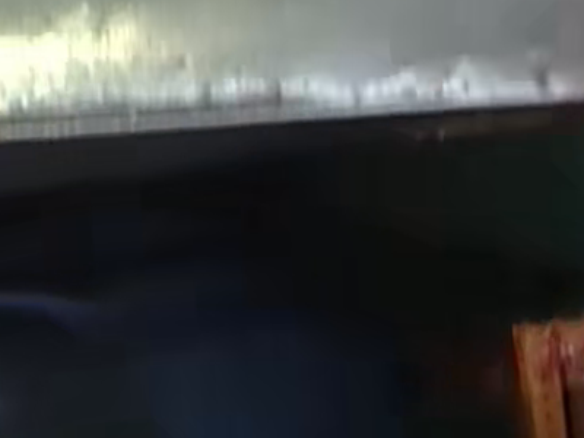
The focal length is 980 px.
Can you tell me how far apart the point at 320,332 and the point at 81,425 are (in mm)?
167

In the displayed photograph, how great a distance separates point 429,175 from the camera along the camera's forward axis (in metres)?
1.301

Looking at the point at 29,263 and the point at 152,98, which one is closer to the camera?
the point at 152,98

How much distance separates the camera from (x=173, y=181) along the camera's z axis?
63.8 centimetres

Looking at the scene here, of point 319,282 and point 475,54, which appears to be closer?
point 475,54

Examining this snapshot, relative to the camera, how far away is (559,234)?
50.03 inches

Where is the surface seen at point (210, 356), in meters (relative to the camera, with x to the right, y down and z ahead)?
(-0.054, 0.091, 0.647)

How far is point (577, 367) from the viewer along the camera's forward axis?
0.696m

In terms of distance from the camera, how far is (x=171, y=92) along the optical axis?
0.401m

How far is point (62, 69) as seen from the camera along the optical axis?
394mm

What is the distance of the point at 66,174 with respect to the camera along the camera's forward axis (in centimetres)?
61.4

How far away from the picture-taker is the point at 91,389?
24.32 inches

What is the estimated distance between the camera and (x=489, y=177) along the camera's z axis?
1282mm

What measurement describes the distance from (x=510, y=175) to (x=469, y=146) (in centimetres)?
6.3

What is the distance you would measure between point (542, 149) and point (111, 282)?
787 mm

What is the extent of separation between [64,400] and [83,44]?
286 mm

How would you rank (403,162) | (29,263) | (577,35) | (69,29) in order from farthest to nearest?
(403,162)
(29,263)
(577,35)
(69,29)

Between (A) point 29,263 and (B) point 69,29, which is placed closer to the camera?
(B) point 69,29

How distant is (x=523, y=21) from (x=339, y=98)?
0.293 feet

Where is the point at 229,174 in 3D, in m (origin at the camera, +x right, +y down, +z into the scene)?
(-0.041, -0.029, 0.645)

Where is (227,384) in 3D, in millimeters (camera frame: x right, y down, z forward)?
(-43, 110, 647)

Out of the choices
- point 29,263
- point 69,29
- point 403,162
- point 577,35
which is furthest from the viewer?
point 403,162

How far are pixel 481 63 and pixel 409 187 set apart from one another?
88.6 cm
